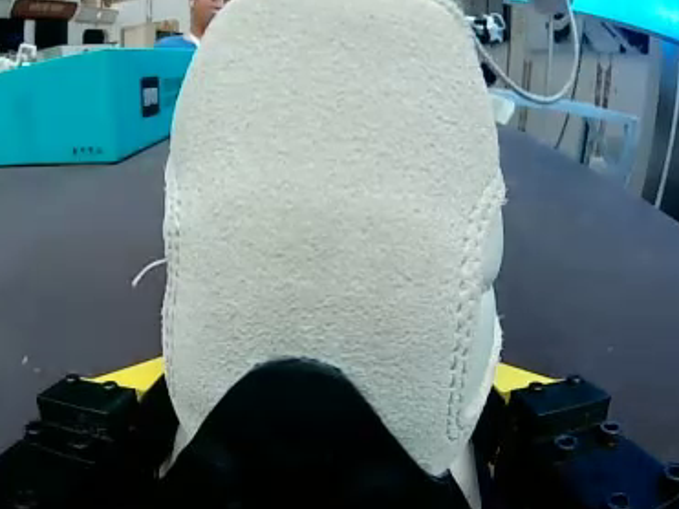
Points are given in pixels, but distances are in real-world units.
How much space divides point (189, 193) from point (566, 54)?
4.578 meters

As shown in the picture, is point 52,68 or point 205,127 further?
point 52,68

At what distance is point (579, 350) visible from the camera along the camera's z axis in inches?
6.01

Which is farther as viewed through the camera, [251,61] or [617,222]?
[617,222]

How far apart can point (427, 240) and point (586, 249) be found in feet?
0.832

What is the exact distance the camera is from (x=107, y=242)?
22.5 centimetres

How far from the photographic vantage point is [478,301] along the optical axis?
0.063 metres

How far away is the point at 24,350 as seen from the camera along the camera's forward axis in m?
0.128

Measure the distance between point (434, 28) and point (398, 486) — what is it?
76 mm

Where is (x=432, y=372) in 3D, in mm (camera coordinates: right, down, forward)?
(15, 20, 61)

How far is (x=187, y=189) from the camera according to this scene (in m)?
0.063

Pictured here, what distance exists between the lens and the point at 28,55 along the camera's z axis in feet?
12.485

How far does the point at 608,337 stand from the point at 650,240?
0.601 ft

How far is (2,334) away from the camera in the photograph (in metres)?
0.133

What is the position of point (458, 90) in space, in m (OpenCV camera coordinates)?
(0.020, -0.027, 0.058)

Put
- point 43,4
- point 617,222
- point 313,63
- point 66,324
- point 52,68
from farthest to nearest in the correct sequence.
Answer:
point 43,4 → point 52,68 → point 617,222 → point 66,324 → point 313,63

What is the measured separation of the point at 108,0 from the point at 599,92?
7.954 metres

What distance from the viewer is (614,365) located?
0.463 ft

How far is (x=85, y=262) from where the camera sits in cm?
20.0

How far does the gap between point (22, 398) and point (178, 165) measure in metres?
0.127

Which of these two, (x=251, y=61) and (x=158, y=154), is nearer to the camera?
(x=251, y=61)

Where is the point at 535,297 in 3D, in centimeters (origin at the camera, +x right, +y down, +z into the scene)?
(10.7, 2.6, 19.3)

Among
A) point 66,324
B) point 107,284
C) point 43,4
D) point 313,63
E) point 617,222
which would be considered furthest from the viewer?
point 43,4
